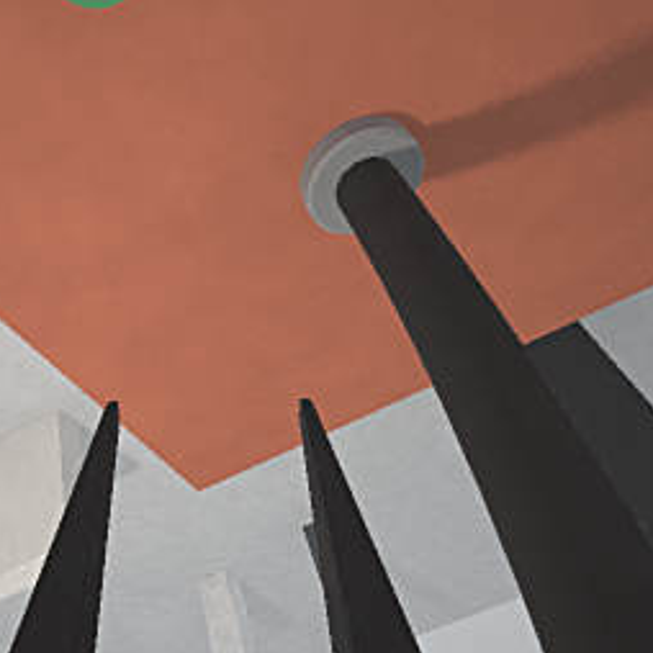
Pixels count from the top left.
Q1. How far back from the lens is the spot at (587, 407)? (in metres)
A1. about 1.588 meters

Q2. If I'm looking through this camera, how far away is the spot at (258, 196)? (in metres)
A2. about 0.483 meters

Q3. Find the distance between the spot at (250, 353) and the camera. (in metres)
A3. about 0.605 meters

